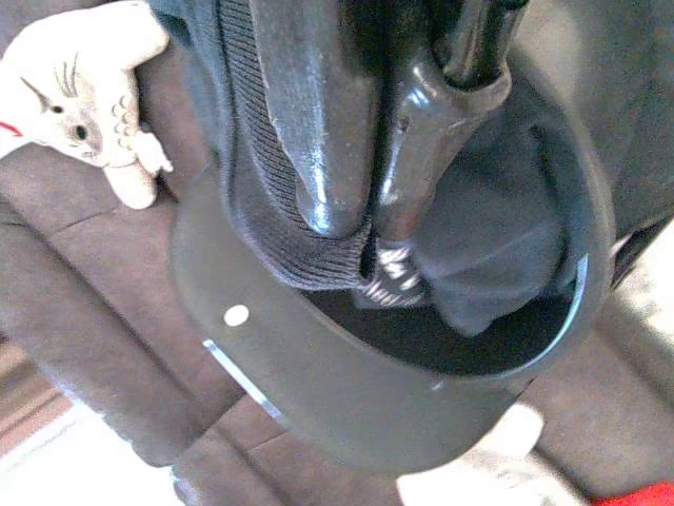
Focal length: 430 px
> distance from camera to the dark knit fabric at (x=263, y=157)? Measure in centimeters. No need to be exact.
approx. 10 centimeters
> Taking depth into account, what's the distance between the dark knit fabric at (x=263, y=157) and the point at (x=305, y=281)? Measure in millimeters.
approx. 30 millimeters
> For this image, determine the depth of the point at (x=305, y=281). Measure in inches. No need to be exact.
approx. 4 inches
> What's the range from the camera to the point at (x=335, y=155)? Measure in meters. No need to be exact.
approx. 0.06 meters
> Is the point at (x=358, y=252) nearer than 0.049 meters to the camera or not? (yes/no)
no
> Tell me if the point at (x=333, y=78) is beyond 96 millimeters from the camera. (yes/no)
no
